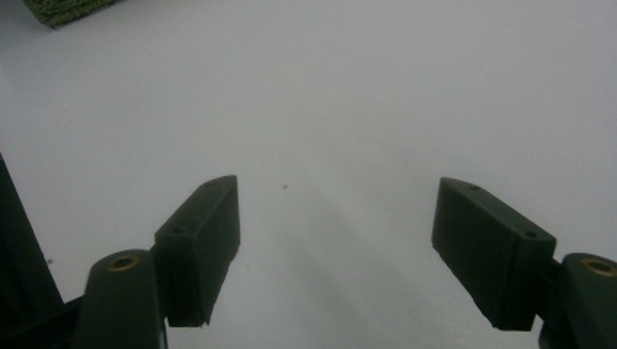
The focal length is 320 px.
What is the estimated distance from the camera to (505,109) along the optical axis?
0.226 meters

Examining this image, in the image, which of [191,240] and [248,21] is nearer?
[191,240]

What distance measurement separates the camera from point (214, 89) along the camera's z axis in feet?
0.794

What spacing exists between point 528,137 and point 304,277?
17.7cm

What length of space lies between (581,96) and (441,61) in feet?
0.333

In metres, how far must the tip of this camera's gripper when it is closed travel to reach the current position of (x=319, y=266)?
0.077

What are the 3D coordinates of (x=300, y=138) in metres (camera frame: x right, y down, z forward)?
(-0.005, -0.024, 0.217)

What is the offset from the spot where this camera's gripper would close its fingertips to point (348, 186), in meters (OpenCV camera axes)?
(0.016, 0.001, 0.086)

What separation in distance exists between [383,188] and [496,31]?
0.188 metres

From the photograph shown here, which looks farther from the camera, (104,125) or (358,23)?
(358,23)

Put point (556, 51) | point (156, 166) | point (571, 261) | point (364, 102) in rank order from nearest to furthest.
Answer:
point (571, 261) → point (156, 166) → point (364, 102) → point (556, 51)

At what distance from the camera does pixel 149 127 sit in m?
0.226

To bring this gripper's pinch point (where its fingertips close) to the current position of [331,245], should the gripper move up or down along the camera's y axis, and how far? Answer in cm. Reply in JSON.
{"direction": "down", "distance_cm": 3.4}

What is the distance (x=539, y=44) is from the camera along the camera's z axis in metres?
0.259

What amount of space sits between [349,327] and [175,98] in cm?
19.9

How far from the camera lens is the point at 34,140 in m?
0.223

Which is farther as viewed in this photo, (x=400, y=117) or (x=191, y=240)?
(x=400, y=117)

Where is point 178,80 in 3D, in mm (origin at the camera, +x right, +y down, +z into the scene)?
(-102, -74, 248)

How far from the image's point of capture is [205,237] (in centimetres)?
7.4

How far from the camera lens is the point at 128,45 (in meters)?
0.271

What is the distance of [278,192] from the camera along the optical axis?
0.198 meters

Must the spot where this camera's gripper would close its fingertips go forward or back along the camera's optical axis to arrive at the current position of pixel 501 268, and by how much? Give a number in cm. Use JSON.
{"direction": "back", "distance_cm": 4.1}

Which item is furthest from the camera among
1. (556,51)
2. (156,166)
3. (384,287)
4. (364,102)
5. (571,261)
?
(556,51)

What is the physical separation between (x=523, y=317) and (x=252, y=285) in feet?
0.426

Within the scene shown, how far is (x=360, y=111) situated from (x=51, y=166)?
0.215m

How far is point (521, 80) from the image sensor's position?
240mm

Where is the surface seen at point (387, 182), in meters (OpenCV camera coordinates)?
(0.050, 0.005, 0.199)
